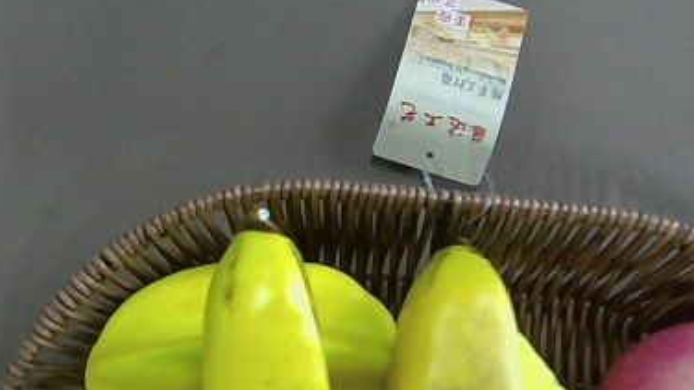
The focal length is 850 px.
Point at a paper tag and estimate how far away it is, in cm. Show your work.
Location: (453, 80)
Opposite edges: (399, 66), (507, 100)
Span in pixels = sqrt((507 - 399)^2 + (100 - 66)^2) = 113 px
Real span ≈ 4.2 cm
Depth = focal length * real span / span in pixels = 850 * 4.2 / 113 = 31.6 cm
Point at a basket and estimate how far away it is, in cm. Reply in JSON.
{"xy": [597, 278], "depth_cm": 30.6}
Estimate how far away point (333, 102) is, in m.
0.333
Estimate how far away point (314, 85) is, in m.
0.334
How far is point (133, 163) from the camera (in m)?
0.335
